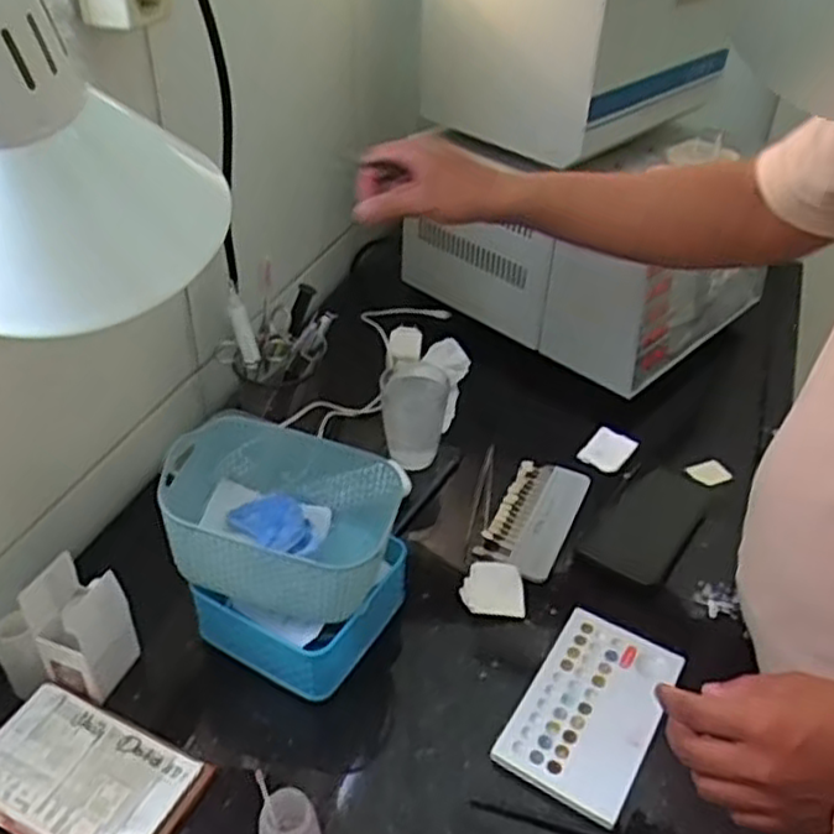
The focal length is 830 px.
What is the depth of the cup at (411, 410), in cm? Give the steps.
Edge pixels: (418, 360), (418, 471)
Actual size ~ 11.0 cm
Size in the image = 471 - 360 = 111 px
Depth = focal length * actual size / size in the image = 830 * 11.0 / 111 = 82.3 cm
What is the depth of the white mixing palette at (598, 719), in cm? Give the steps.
Edge pixels: (633, 632), (551, 796)
Actual size ~ 13.8 cm
Size in the image = sqrt((633 - 551)**2 + (796 - 632)**2) = 183 px
Depth = focal length * actual size / size in the image = 830 * 13.8 / 183 = 62.6 cm
